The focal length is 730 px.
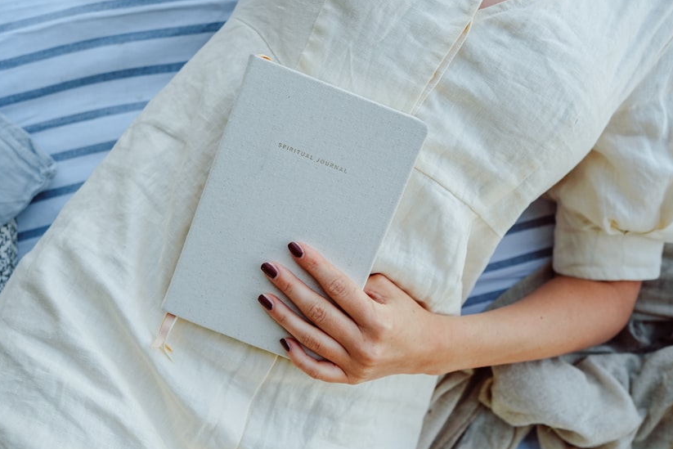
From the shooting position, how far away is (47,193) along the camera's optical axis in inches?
39.2

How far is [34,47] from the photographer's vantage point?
0.98 m

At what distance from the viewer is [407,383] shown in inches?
33.9

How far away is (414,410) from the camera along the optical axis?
883mm

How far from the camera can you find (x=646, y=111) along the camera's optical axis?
799mm

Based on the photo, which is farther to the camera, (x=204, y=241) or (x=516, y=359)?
(x=516, y=359)

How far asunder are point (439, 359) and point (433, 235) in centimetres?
15

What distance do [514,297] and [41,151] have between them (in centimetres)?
68

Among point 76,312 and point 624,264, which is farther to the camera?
point 624,264

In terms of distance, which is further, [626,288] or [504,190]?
[626,288]

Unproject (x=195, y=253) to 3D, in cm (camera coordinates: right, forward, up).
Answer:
(-13, 70, -3)

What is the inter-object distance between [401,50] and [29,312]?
45cm

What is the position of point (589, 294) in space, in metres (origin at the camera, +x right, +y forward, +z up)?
(0.31, 0.90, -0.09)

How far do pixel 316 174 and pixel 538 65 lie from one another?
0.25 m

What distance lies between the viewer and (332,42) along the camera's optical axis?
0.71 m

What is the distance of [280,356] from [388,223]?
7.2 inches

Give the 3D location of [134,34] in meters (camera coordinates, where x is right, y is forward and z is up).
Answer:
(-0.28, 1.01, 0.26)

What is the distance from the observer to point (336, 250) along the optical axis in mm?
703

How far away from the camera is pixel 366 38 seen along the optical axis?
710 millimetres

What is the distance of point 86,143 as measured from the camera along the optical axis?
3.27ft

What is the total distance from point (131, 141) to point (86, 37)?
308 millimetres
